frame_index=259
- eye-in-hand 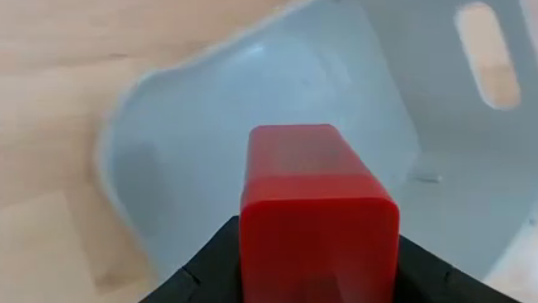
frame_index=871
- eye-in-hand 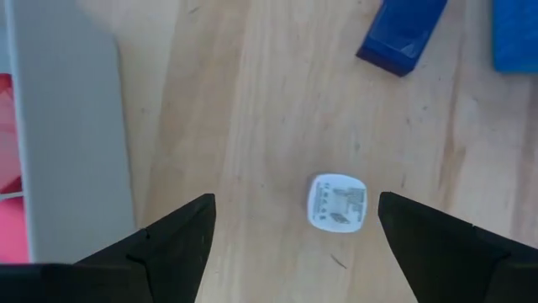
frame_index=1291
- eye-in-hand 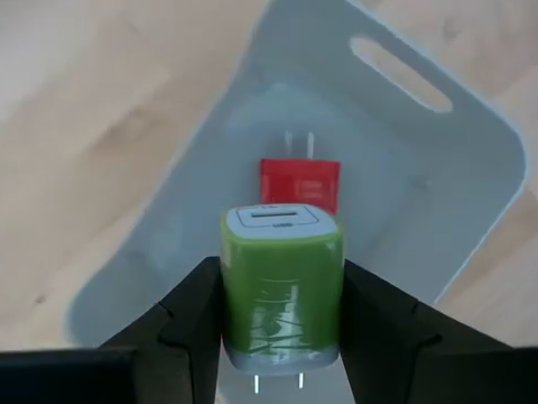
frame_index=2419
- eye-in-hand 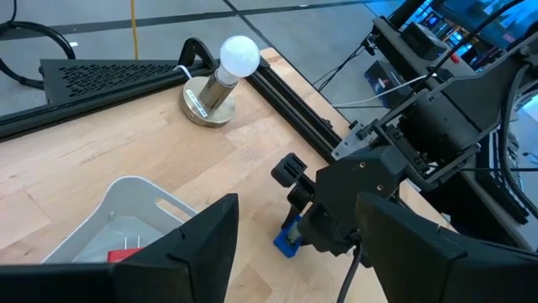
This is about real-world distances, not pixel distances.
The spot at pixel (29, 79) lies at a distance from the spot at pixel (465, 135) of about 158.9 cm.
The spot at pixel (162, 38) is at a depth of 187.1 cm.
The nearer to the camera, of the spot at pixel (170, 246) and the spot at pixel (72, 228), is the spot at pixel (170, 246).
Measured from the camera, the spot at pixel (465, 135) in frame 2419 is 25.5 cm away.
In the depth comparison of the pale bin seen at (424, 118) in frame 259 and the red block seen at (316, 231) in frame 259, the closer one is the red block.
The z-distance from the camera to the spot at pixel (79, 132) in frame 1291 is 22.3 cm.
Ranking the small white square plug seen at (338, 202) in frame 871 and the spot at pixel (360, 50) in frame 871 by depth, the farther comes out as the spot at pixel (360, 50) in frame 871.
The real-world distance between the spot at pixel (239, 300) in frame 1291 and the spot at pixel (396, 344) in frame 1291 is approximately 3.5 cm.
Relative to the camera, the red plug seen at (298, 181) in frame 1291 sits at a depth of 21.2 cm.
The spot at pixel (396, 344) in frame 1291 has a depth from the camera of 6.6 cm.
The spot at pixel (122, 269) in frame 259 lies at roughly 17.3 cm from the camera.
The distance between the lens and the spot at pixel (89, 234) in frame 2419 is 28.1 cm.
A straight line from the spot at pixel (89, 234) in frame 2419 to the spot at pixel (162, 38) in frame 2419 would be 190.5 cm long.
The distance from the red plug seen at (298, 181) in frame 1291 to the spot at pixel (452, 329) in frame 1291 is 15.1 cm.
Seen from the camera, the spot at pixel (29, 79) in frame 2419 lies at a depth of 118.7 cm.
